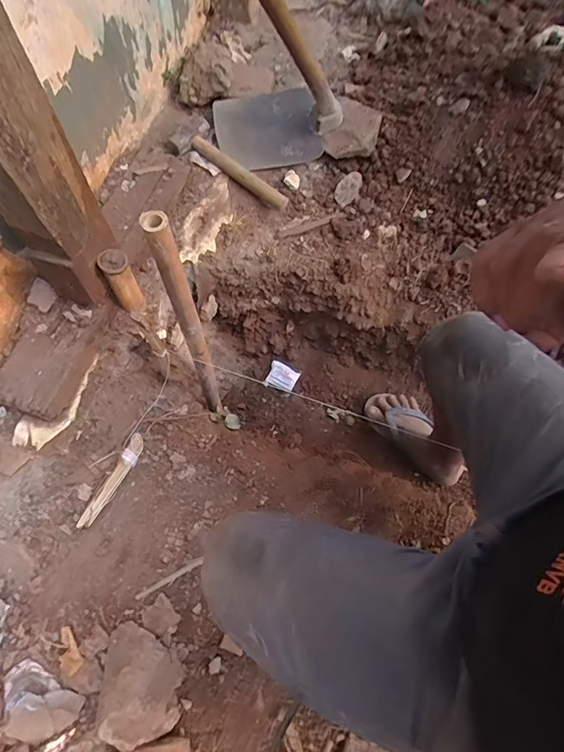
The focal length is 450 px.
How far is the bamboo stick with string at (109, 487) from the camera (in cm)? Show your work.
Opposite edges: (141, 435), (81, 529)
Real span ≈ 18.6 cm
Span in pixels = sqrt((141 - 81)^2 + (529 - 435)^2) = 112 px
Depth = focal length * real span / span in pixels = 450 * 18.6 / 112 = 74.7 cm
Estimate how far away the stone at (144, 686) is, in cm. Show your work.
Opposite edges: (142, 627), (125, 751)
Real span ≈ 17.6 cm
Span in pixels = sqrt((142 - 125)^2 + (751 - 627)^2) = 125 px
Depth = focal length * real span / span in pixels = 450 * 17.6 / 125 = 63.4 cm
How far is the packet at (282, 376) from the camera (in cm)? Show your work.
Opposite edges: (270, 365), (300, 377)
Real span ≈ 7.9 cm
Span in pixels = sqrt((300 - 270)^2 + (377 - 365)^2) = 32 px
Depth = focal length * real span / span in pixels = 450 * 7.9 / 32 = 111.1 cm
